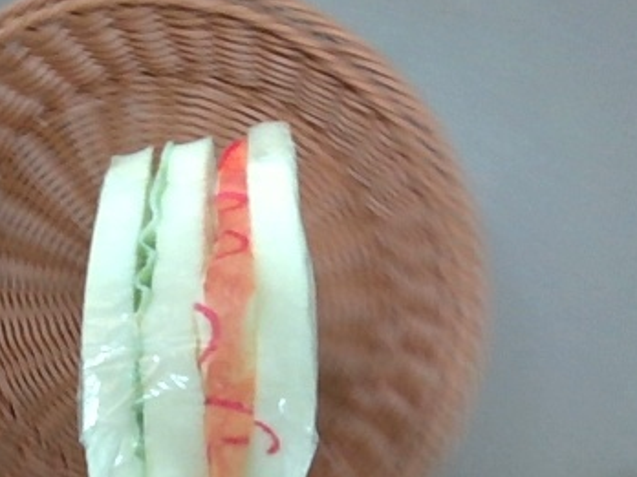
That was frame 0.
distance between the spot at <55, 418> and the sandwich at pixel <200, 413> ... 261 mm.
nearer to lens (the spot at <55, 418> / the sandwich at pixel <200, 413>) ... The sandwich at pixel <200, 413>.
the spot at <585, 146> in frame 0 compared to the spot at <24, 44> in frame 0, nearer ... The spot at <24, 44> in frame 0.
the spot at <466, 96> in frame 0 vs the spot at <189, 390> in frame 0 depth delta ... 236 mm.
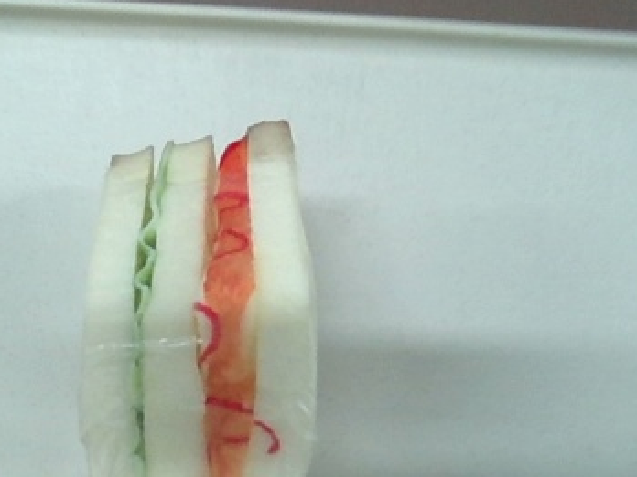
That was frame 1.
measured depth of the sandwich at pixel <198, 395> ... 130 mm.
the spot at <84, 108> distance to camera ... 253 mm.
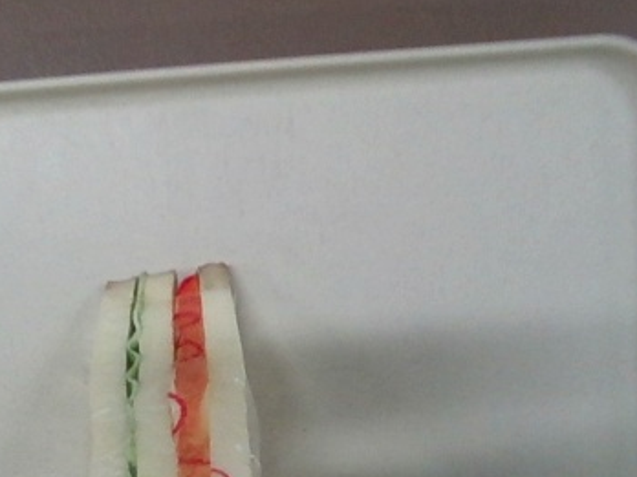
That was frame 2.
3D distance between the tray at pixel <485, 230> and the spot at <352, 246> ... 52 mm.
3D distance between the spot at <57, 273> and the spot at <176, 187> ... 55 mm.
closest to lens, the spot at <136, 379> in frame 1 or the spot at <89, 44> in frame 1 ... The spot at <136, 379> in frame 1.
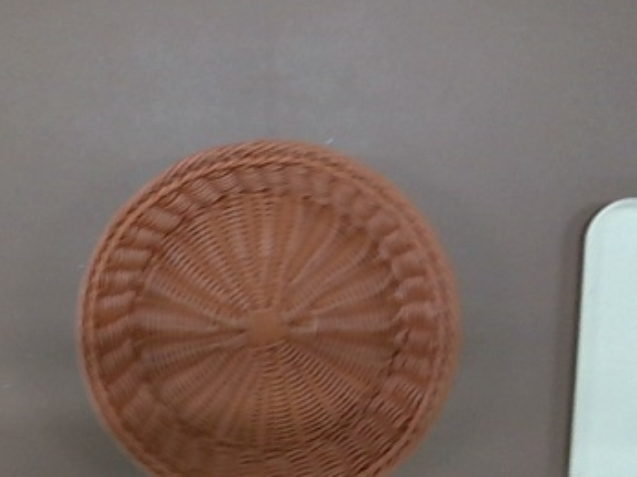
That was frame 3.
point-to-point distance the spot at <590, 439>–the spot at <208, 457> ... 329 mm.
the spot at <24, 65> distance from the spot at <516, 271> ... 435 mm.
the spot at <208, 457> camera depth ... 564 mm.
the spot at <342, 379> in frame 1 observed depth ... 269 mm.
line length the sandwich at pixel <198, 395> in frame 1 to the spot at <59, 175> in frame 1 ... 151 mm.
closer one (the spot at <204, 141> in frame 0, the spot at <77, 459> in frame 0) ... The spot at <204, 141> in frame 0.
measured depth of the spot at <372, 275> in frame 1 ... 269 mm.
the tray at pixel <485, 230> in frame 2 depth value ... 281 mm.
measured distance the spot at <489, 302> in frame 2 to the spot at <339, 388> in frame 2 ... 67 mm.
